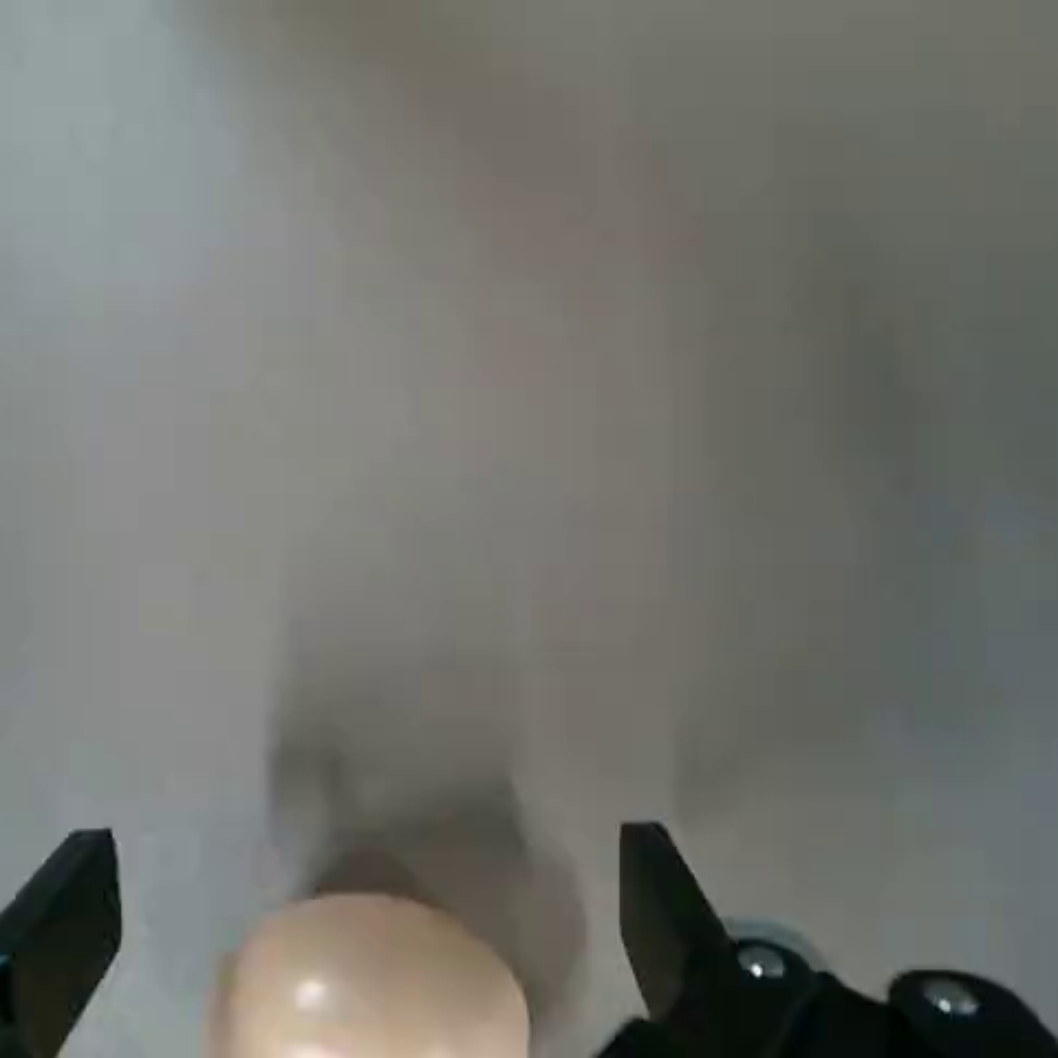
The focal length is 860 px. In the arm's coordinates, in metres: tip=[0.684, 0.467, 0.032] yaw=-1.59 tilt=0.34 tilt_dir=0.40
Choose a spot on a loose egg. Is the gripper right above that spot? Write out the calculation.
Loose egg: pixel (364, 979)
Where the gripper would land: (396, 817)
Error right in the picture: about -0.001 m
Error up in the picture: about -0.022 m
Picture right, in the arm's axes = (cos(yaw), sin(yaw)) = (cos(-1.59), sin(-1.59)) = (-0.019, -1.000)
Picture up, in the arm's axes = (-sin(yaw), cos(yaw)) = (1.000, -0.019)
Move = error right * picture right + error up * picture up = -0.001 * (-0.019, -1.000) + (-0.022) * (1.000, -0.019) = (-0.022, 0.001) m
Goal = tip + move = (0.684, 0.467) + (-0.022, 0.001) = (0.662, 0.468) m
Length of the move = sqrt((-0.022)^2 + 0.001^2) = 0.022 m
Lined up (within 0.02 m)? 0.022 >= 0.02, so no
